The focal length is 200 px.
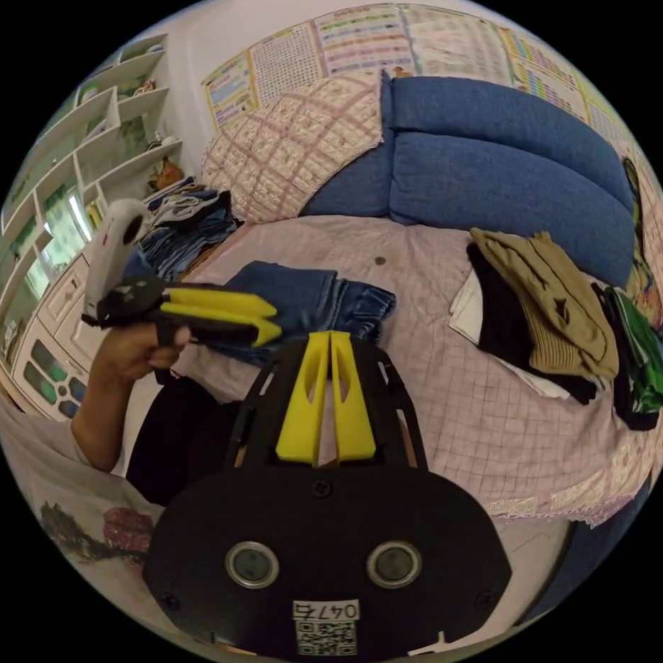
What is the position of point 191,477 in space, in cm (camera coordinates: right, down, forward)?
(-33.8, 34.5, 32.5)

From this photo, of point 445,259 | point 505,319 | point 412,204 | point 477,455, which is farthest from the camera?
point 412,204

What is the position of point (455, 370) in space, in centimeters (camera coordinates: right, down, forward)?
(29.0, 9.0, 40.7)

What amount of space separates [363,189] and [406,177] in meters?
0.25

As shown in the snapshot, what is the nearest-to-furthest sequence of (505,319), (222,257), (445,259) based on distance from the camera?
(505,319) < (445,259) < (222,257)

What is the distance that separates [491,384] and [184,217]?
5.579ft

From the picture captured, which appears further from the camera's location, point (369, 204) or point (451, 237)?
point (369, 204)

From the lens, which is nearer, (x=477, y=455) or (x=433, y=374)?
(x=477, y=455)

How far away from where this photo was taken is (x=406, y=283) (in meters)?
0.62

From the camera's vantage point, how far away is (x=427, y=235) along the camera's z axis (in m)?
0.81

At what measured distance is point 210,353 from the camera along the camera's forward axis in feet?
1.92

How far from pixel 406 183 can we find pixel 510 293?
752 mm

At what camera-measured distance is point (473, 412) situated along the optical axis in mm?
339

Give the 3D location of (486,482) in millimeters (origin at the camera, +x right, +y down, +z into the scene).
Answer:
(302, 295, 244)

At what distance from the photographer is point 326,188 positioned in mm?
958

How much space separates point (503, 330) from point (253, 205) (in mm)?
1543

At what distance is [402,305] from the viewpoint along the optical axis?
21.97 inches

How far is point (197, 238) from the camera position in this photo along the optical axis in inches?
43.98

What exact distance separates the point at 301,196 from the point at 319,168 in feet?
0.67

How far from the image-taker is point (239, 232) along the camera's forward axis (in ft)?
4.13

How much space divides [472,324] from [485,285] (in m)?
0.17

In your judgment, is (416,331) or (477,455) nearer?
(477,455)

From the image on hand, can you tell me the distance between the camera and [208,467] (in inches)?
13.38
